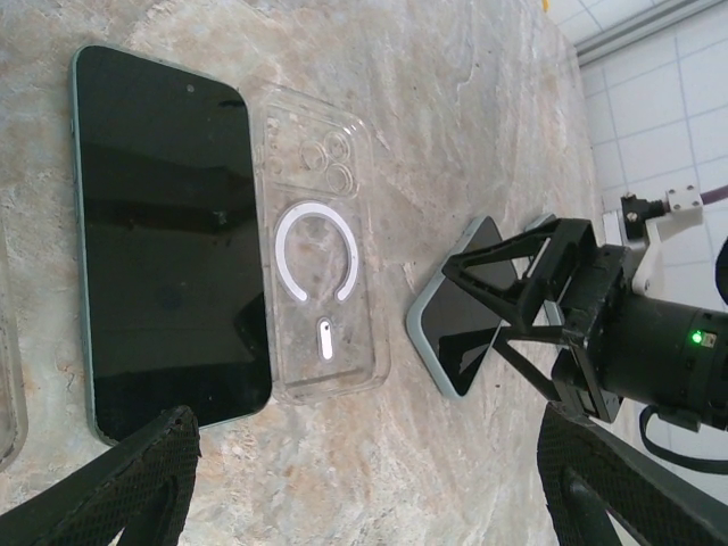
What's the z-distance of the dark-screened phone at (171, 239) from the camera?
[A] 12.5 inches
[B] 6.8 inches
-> [B] 6.8 inches
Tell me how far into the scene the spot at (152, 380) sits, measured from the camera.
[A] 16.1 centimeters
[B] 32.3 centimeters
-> [A] 16.1 centimeters
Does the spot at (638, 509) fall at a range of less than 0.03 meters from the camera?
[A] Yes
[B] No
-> [B] No
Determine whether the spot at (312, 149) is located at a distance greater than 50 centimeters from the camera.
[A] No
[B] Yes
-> [A] No
